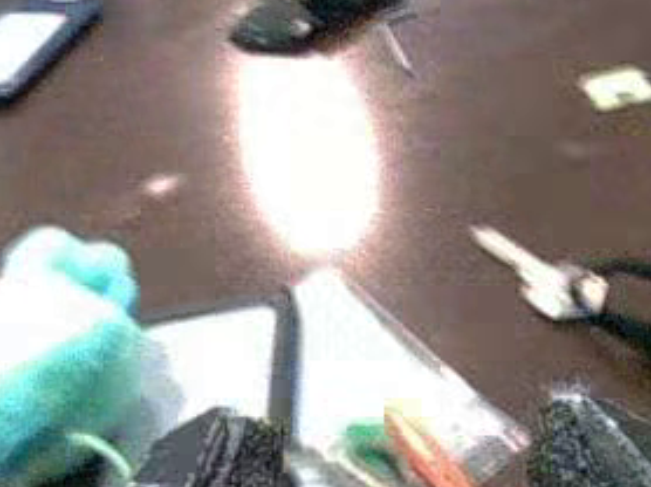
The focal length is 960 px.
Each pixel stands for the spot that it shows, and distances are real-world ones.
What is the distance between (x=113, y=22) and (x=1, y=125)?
0.102 metres

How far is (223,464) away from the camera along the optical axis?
0.092m

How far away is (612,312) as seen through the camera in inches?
10.61

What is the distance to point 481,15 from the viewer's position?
43.7 cm

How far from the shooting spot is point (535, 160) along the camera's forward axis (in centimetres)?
34.1

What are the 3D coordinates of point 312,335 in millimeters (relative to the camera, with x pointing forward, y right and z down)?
(287, -4, 28)

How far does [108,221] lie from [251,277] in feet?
0.275

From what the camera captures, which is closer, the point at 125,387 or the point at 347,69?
the point at 125,387

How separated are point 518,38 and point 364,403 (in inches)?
8.31

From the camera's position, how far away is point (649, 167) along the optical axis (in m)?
0.324

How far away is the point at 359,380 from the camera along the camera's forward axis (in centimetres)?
26.8

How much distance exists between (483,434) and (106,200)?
0.207 meters

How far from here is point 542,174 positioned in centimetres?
33.4

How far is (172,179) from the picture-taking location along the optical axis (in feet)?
1.281

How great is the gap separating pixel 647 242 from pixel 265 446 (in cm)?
21.7

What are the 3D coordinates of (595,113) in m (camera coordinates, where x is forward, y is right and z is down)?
(0.355, 0.097, -0.046)

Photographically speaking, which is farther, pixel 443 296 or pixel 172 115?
pixel 172 115

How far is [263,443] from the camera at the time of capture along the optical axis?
10.3 cm

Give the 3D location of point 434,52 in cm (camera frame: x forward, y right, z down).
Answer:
(42.1, 4.6, -8.1)

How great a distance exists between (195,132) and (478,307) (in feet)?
0.588
